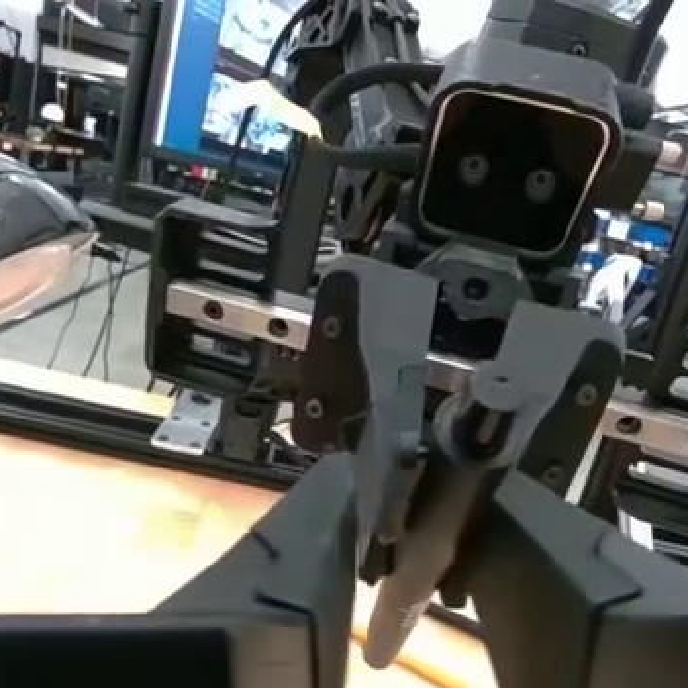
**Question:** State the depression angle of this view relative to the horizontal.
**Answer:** approximately 15°

